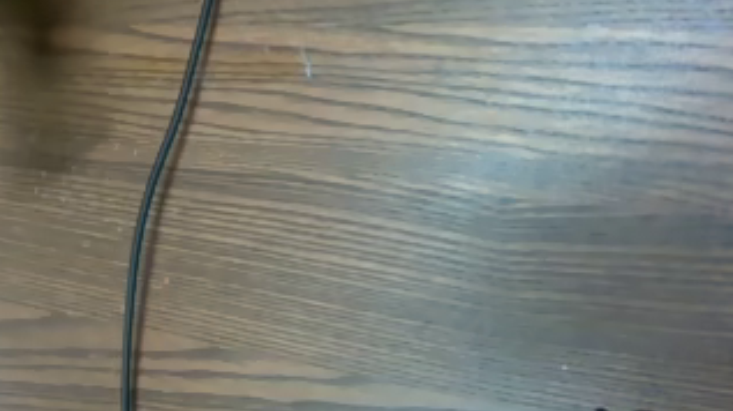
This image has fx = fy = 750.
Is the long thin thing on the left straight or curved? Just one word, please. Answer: Curved
Next: the surface at (641, 197) or the spot located at (137, 268), which is closer to the camera? Answer: the surface at (641, 197)
Tell me the distance between the spot located at (137, 268) and the table located at (512, 61). No need to be exact. Answer: approximately 216 mm
Work out how far the table located at (512, 61) is from the camera's viewpoint. No need to be exact. Answer: approximately 326 mm
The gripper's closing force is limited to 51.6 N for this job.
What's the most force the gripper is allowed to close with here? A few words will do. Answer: 51.6 N at most
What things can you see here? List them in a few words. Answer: A dark cable, a wood-grain surface
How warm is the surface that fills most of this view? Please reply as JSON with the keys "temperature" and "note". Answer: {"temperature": null, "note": "can't tell from a photo"}
